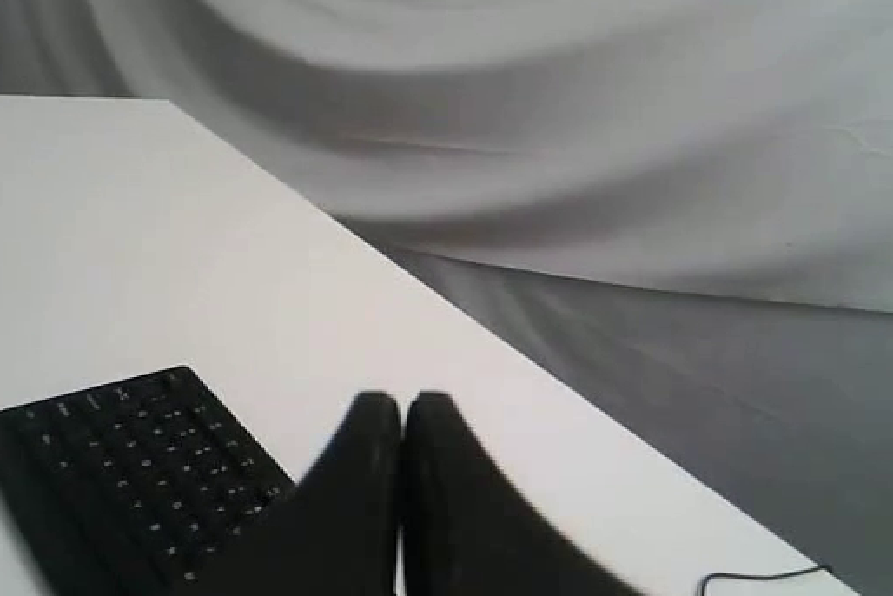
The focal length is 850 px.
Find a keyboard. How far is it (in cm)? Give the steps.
Location: (132, 480)
Opposite edges: (21, 532), (242, 426)
Apparent span = √((242 − 21)² + (532 − 426)²) = 245 px
Actual span ≈ 14.7 cm
Distance from the camera = focal length × actual span ÷ apparent span = 850 × 14.7 ÷ 245 = 51.0 cm
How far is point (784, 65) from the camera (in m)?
1.080
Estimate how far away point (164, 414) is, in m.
0.557
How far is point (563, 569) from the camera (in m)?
0.072
